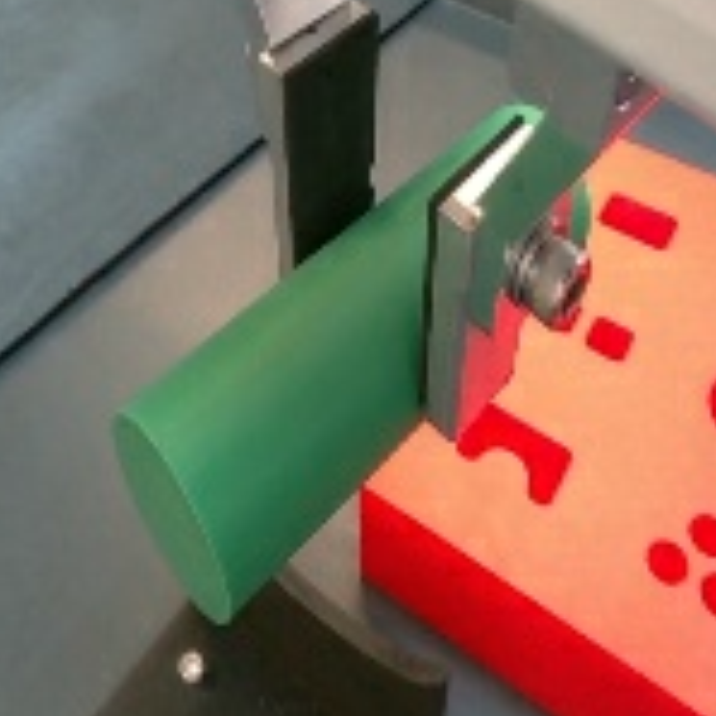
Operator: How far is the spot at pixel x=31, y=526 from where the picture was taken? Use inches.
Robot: 13.5 in.
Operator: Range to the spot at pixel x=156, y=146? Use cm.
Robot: 46.8 cm.
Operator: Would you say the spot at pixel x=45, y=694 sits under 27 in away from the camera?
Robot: Yes.
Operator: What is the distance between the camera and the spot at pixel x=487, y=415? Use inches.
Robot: 12.4 in.
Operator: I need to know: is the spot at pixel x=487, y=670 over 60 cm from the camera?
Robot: No.
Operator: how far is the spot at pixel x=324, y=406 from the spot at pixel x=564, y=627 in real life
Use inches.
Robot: 6.2 in.
